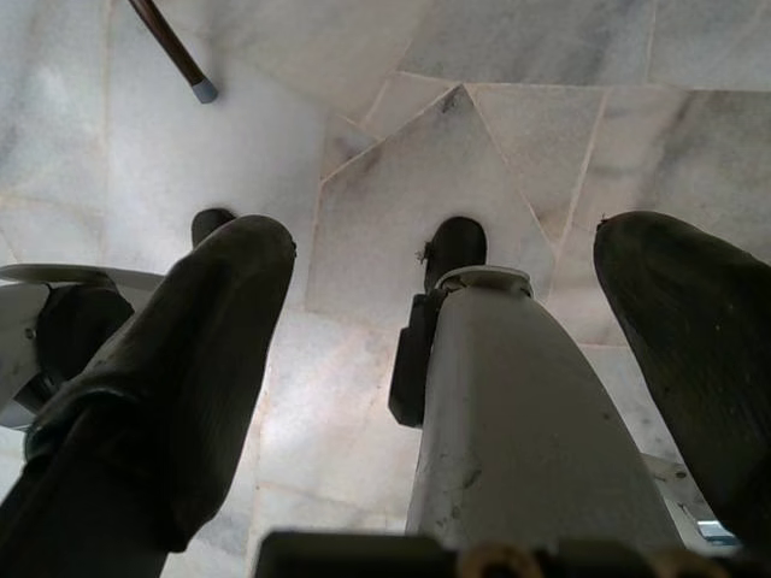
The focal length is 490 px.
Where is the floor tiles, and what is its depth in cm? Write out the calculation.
Location: (482, 145)
Edge pixels: (306, 297), (516, 183)
Size in the image = sqrt((516 - 306)^2 + (297 - 183)^2) = 239 px
Real size ≈ 29.7 cm
Distance = focal length * real size / size in the image = 490 * 29.7 / 239 = 60.9 cm
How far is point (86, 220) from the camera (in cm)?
62.6
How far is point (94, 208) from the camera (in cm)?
62.2
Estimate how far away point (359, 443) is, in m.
0.667
